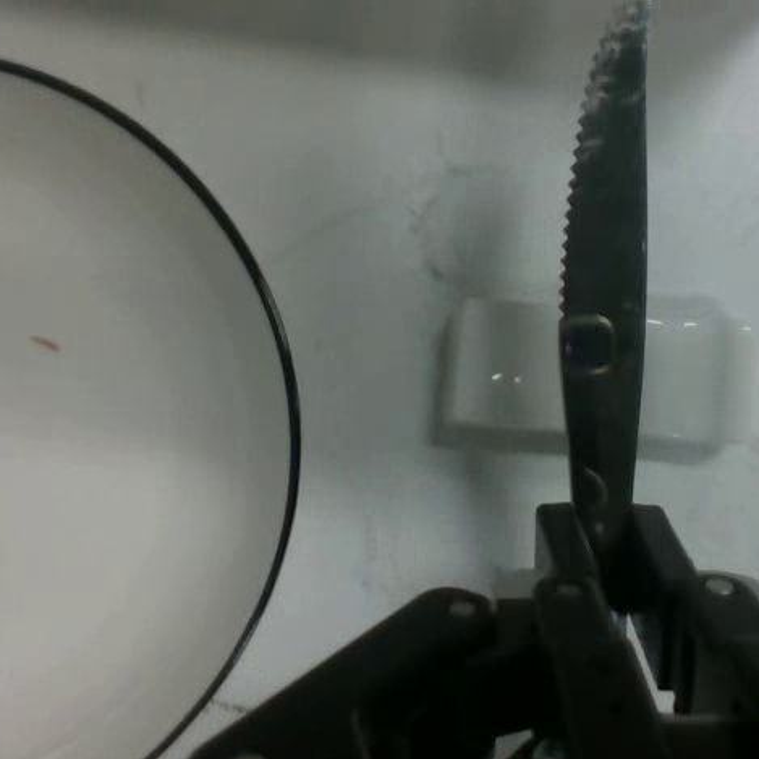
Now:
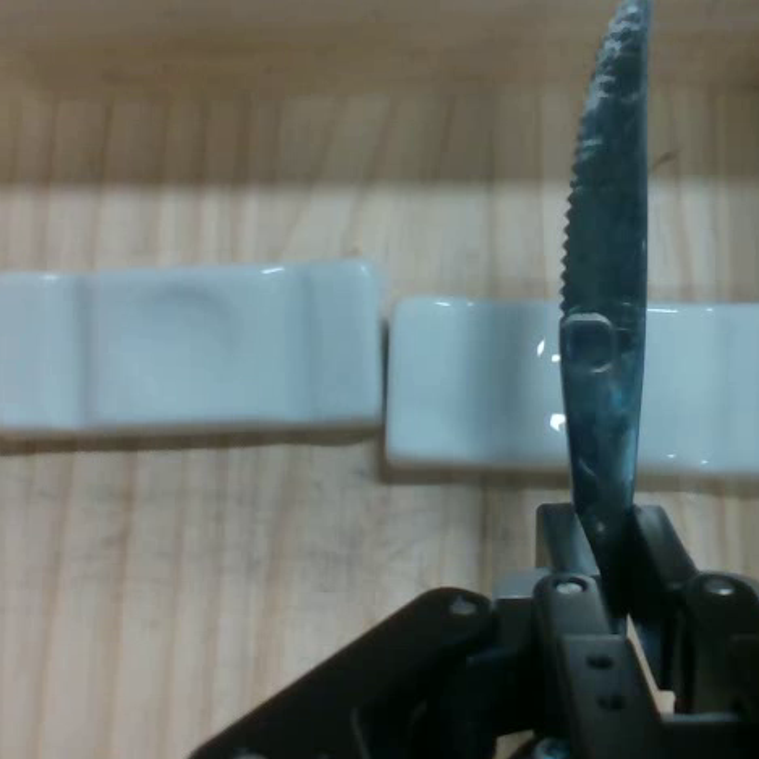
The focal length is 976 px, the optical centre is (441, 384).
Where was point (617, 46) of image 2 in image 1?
moved
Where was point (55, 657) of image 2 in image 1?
out of view
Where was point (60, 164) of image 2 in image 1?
out of view
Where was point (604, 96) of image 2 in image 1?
moved
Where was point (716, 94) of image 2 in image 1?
out of view
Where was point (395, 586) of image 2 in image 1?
out of view
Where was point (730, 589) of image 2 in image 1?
on the gripper
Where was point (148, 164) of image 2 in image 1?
out of view
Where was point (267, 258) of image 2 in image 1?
out of view
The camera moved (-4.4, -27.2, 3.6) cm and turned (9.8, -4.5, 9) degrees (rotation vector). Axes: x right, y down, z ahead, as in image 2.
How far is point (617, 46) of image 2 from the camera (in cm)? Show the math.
In image 1: it moved, so can't triangulate
Estimated depth ≈ 17.2 cm
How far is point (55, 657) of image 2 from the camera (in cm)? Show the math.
In image 1: out of view, so can't triangulate
Estimated depth ≈ 26.8 cm
